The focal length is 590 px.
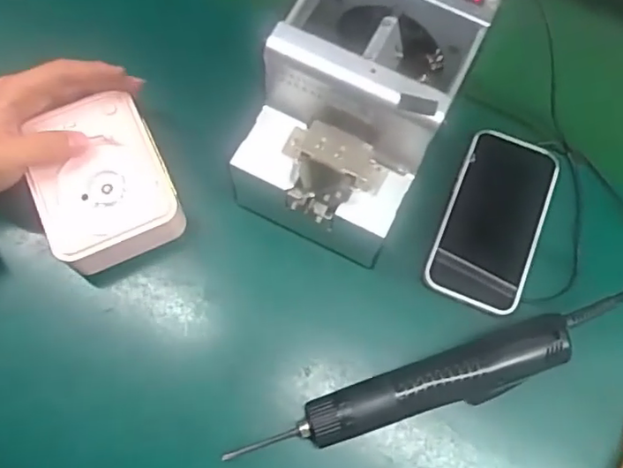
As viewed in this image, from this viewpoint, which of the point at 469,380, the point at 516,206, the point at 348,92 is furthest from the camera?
the point at 516,206

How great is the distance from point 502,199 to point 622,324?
0.529 ft

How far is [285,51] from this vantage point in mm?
375

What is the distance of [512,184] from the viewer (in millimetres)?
482

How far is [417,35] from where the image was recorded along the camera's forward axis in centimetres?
42.4

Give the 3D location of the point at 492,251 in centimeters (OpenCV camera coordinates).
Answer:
(14.3, 1.4, 46.4)

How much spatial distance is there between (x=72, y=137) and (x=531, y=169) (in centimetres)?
36.4

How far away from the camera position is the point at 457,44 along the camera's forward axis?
0.41 meters

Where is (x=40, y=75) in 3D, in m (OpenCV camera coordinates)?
(-0.197, -0.115, 0.426)

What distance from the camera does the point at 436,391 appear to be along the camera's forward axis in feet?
1.39

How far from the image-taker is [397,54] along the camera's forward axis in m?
0.41

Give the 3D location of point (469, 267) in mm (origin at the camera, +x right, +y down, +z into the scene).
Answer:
(124, 26, 461)

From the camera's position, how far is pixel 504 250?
0.46m

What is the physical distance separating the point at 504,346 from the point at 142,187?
29.4 centimetres

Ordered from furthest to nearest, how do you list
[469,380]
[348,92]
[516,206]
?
[516,206], [469,380], [348,92]

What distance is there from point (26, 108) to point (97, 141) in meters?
0.06

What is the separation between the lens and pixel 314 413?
418mm

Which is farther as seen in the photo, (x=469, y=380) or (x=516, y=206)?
(x=516, y=206)

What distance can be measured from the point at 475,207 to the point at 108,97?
1.010 ft

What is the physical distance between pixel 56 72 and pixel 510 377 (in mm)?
398

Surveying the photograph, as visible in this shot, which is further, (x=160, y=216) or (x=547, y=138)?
(x=547, y=138)

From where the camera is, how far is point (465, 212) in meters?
0.48

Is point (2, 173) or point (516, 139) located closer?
point (2, 173)
